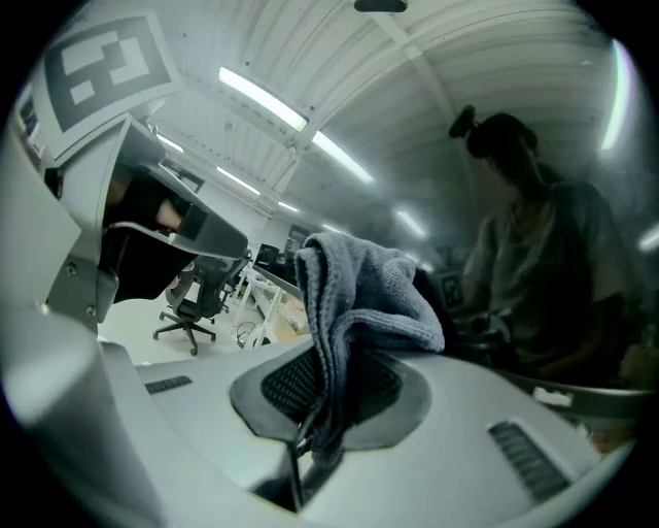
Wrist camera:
1. What is the distance between the camera and the spot at pixel (271, 125)? I need it in feet. Round it.
I'd estimate 6 feet.
2. In this image, which is closer: the spot at pixel (219, 301) or the spot at pixel (265, 158)?
Should be the spot at pixel (219, 301).
3. I'd like the distance from the camera to the spot at pixel (206, 179). I need it in feet. Round it.
The spot at pixel (206, 179) sits about 12 feet away.
4. the spot at pixel (208, 245) further than 0.5 feet from cam
Write 1 for yes and 0 for no.
0
5. Range to the spot at pixel (267, 135)? I need it in feet. Round it.
Around 7 feet.
6. What's the depth to the spot at pixel (238, 322)? I need it in feet. Round it.
Looks like 7 feet.
7. The spot at pixel (271, 125) from the spot at pixel (208, 245), distance? I need it in feet. Round it.
roughly 9 feet
